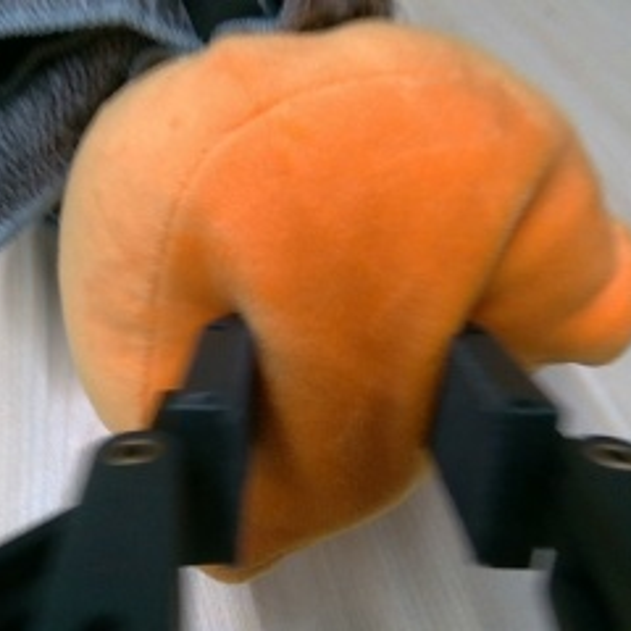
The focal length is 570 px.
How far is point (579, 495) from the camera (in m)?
0.064
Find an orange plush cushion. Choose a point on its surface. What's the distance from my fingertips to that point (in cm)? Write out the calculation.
Where the fingertips would meet: pixel (328, 348), depth: about 11.2 cm
Orange plush cushion: pixel (332, 185), depth: about 8.3 cm
Forward = object depth - fingertip depth = 8.3 - 11.2 = -2.9 cm
Right of the fingertips: about -0.2 cm
Down from the fingertips: about -2.5 cm
Straight-line distance = sqrt(forward^2 + right^2 + down^2) = sqrt((-2.9)^2 + (-0.2)^2 + (-2.5)^2) = 3.8 cm
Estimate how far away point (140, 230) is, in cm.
8.8
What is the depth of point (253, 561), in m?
0.107
